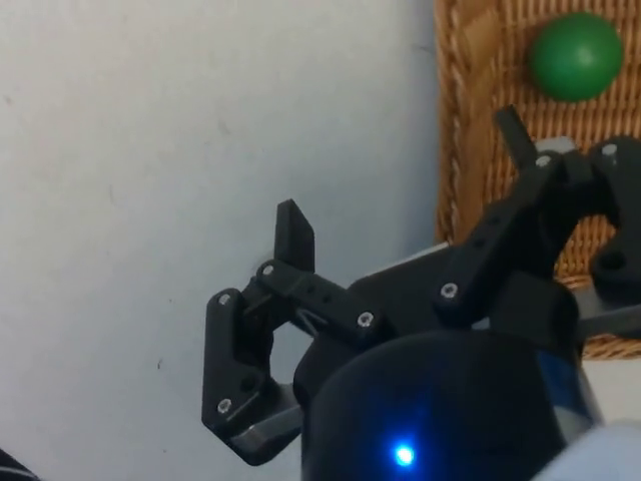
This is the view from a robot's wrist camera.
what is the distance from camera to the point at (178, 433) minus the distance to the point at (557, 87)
10.6 inches

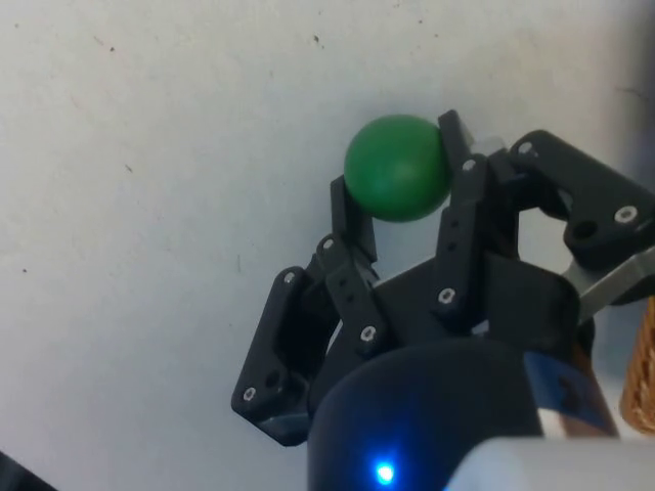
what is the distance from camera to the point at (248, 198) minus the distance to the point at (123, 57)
1.8 inches

